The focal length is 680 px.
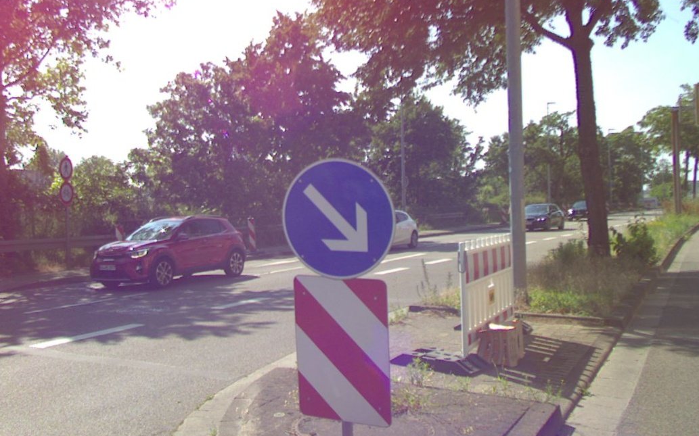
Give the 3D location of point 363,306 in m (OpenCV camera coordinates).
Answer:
(0.18, 1.35, 10.86)

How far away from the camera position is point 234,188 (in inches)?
1081

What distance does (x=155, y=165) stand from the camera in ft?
82.1

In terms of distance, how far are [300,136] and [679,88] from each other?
33.3 metres

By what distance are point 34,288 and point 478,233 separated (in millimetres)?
30140

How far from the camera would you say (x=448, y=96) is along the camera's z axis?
19239 millimetres

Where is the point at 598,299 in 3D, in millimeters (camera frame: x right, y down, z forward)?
(3293, 1055, 9756)

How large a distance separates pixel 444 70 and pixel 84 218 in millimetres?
11443

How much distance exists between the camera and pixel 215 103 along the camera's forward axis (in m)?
29.5

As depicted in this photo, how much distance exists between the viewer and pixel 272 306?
11217 millimetres

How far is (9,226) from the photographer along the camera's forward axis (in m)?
17.1

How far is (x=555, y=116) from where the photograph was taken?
7330 centimetres

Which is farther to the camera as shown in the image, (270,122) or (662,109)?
(662,109)

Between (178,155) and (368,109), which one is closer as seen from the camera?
(178,155)

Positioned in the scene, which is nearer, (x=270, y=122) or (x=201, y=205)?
(x=201, y=205)

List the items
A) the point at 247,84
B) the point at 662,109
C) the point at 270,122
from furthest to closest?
the point at 662,109, the point at 270,122, the point at 247,84

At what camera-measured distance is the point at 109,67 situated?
19.7 meters

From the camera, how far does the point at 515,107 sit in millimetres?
9643

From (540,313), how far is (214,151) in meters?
21.1

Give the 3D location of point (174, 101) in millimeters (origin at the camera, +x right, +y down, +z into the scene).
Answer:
(-7836, -5097, 29396)

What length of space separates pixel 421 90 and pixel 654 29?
5.57 metres

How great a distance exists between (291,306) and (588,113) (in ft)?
26.8

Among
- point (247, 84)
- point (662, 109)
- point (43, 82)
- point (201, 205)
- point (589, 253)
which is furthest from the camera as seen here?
point (662, 109)
